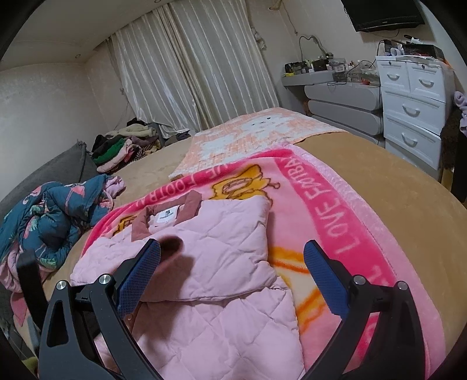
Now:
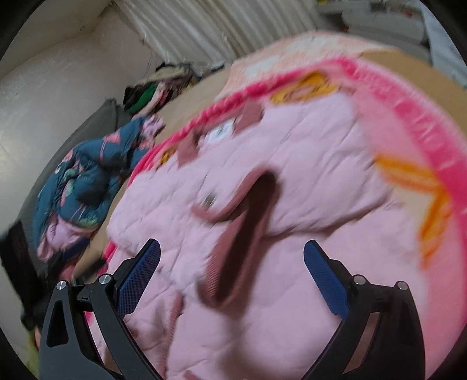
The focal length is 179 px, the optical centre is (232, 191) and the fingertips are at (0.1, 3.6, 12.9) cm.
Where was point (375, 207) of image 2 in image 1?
[256, 291]
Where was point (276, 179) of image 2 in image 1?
[191, 266]
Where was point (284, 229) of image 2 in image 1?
[194, 298]
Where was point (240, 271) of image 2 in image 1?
[164, 320]
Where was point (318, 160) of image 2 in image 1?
[221, 256]
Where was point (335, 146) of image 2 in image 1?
[235, 247]
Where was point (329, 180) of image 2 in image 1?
[226, 270]
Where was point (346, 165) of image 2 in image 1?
[240, 260]
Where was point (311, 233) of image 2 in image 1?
[213, 303]
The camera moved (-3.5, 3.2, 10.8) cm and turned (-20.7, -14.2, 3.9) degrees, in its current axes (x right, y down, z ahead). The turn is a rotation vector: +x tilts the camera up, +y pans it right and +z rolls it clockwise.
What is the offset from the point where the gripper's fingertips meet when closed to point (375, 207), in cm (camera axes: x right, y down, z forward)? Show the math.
Same point in image 1: (256, 291)
Lens distortion: too large to triangulate
Depth ≈ 12.9 cm
Right of the camera ≈ 13.6 cm
Down from the camera ≈ 1.5 cm
Offset = (right, down, depth) - fingertips = (13.6, 1.5, 12.9) - (0.1, 3.6, 12.9) = (13.5, -2.1, 0.0) cm
Between the fingers? no
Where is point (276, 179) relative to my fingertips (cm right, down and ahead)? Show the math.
Same point in image 1: (191, 266)
Lens distortion: too large to triangulate
Depth ≈ 18.2 cm
Right of the camera = (x - centre x) × depth / focal length = (276 - 232) × 18.2 / 179 = 4.5 cm
Down from the camera = (y - centre y) × depth / focal length = (179 - 191) × 18.2 / 179 = -1.2 cm
Offset = (right, down, depth) - fingertips = (4.5, -1.2, 18.2) - (0.1, 3.6, 12.9) = (4.4, -4.8, 5.3) cm
Between the fingers? no
